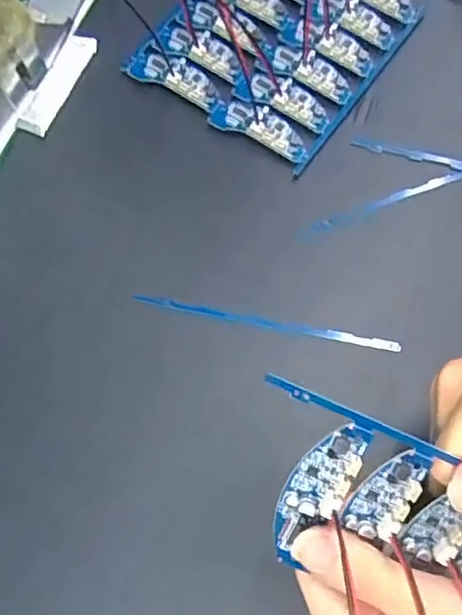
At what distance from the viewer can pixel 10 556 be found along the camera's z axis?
13.02 inches

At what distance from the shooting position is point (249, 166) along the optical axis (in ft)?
1.31

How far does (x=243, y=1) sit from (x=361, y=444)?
1.090 feet

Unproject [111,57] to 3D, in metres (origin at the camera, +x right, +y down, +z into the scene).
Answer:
(-0.076, -0.162, 0.431)

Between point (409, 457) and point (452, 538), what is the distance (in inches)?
1.60

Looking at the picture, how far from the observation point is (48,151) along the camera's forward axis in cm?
40.8

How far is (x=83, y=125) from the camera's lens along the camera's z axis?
41.4 cm

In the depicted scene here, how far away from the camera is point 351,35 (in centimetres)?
41.9

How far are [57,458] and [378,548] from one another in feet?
0.71

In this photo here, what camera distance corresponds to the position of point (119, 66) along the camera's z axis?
0.42m

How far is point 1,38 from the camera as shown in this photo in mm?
392

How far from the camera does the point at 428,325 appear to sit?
372 mm

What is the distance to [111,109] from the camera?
41.6cm

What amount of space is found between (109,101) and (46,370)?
7.05 inches

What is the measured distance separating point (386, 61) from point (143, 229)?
0.20 m

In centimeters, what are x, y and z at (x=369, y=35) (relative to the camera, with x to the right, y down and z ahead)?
(9.4, -17.6, 41.7)

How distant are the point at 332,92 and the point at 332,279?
0.403ft

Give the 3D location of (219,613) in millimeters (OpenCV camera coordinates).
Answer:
(-6, 180, 334)
